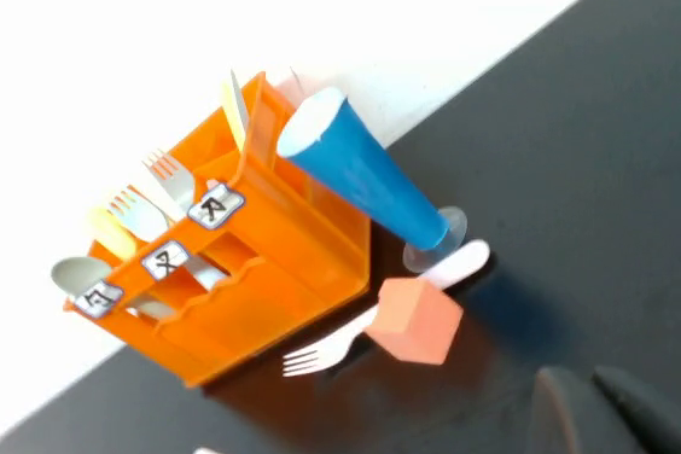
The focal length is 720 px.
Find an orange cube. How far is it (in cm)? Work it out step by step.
Position in the image: (417, 322)
Opposite edges: (401, 358), (428, 282)
Size in the image = √((428 - 401)² + (358 - 282)²) = 81 px
Physical size ≈ 3.8 cm
Distance = focal length · physical size / size in the image = 720 · 3.8 / 81 = 33.8 cm
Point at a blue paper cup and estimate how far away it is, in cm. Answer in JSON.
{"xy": [325, 137], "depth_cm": 31.8}
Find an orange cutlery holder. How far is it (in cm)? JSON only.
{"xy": [290, 244], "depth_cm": 36.2}
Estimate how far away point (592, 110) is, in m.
0.35
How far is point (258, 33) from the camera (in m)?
0.47
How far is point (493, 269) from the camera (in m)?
0.33
